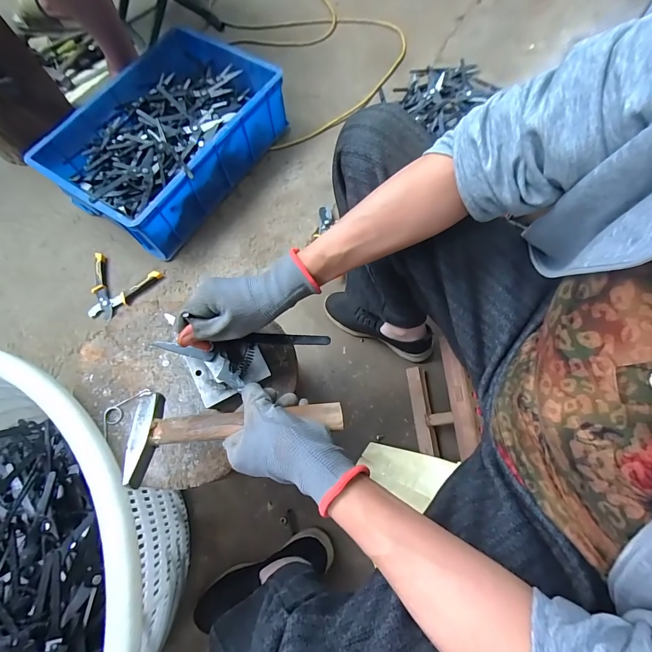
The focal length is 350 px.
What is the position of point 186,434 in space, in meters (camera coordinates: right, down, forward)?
(-0.135, 0.105, 0.336)

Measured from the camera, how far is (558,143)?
0.763ft

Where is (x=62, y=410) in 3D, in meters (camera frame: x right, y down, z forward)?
(-0.301, 0.096, 0.397)

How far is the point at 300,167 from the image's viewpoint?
90.7cm

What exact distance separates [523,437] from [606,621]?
147 millimetres

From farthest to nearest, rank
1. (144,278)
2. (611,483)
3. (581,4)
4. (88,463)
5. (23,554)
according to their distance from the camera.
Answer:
(581,4) > (144,278) > (23,554) > (88,463) > (611,483)

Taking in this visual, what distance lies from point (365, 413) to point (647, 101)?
608mm

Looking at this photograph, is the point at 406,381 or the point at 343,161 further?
the point at 406,381

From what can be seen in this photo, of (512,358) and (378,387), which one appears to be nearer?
(512,358)

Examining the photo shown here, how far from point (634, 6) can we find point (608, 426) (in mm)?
1548

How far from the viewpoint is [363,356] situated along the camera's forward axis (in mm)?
741

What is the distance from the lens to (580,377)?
23.7 cm

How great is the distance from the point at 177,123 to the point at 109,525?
0.80 metres

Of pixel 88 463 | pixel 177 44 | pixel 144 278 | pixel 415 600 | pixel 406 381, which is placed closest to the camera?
pixel 415 600

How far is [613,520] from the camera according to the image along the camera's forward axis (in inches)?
7.80

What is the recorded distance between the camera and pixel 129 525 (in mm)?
361

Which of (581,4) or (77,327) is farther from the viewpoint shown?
(581,4)

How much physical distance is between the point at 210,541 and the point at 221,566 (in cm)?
4.6

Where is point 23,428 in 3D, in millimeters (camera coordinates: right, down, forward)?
(-494, 167, 569)

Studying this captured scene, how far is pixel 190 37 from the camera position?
0.88 meters

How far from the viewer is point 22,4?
1075 millimetres

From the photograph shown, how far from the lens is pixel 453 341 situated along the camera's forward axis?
45.4 cm

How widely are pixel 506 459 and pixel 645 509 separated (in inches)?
7.19
